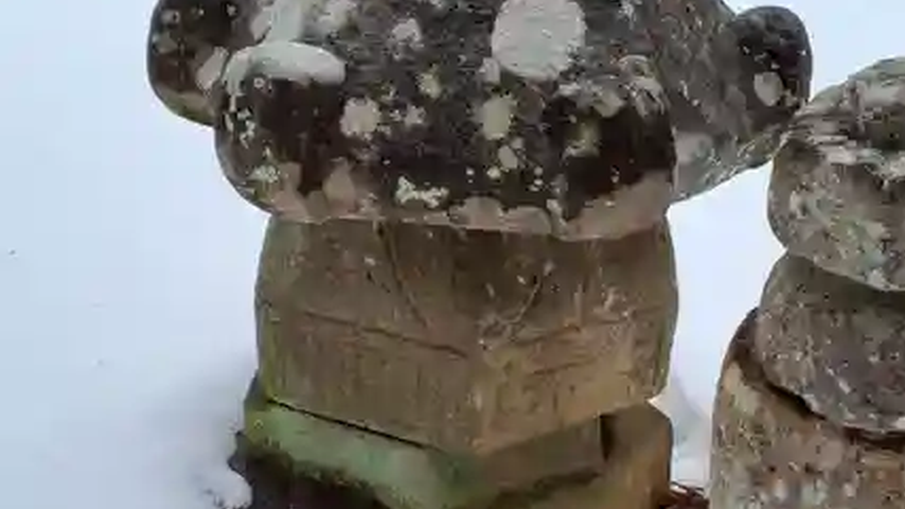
(1) Looking at this photo, what's the depth of the stone cap on pillar located at <480, 24>, in cm?
Solution: about 173 cm
(2) Distance between the cylindrical stone pillar located at <878, 480> and the stone cap on pillar located at <480, 24> please
I need it in cm.
Solution: about 54 cm
